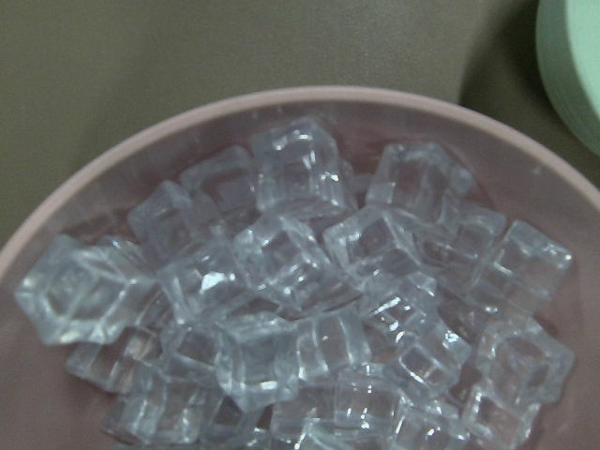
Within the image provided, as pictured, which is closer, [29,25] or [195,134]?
[195,134]

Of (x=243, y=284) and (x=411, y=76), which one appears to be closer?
(x=243, y=284)

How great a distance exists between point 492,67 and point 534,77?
2.1 cm

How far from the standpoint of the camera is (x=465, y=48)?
0.202 m

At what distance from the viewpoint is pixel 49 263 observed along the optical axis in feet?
0.389

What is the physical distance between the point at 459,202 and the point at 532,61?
109 mm

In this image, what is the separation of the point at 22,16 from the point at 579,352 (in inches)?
10.32

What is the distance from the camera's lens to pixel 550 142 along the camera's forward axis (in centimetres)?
20.7

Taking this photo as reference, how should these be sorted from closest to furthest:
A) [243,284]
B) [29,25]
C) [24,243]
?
[24,243] < [243,284] < [29,25]

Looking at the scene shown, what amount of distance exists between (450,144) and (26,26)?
18.9 cm

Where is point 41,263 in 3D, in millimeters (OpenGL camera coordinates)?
(-71, -11, -118)

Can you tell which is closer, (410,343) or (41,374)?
(41,374)

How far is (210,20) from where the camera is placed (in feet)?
0.642

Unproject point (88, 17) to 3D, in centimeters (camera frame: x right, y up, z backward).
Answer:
(-9.5, 9.2, -19.3)

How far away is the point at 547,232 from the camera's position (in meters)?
0.139

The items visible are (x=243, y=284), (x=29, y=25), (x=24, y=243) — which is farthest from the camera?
(x=29, y=25)

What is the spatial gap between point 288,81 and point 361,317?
0.368 feet

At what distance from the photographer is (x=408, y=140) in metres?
0.153

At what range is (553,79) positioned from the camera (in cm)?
16.6

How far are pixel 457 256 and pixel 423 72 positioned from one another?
99mm

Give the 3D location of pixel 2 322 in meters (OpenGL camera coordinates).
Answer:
(-0.078, -0.026, -0.112)

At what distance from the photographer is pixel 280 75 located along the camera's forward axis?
199 mm

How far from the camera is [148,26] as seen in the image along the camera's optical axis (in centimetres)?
19.5
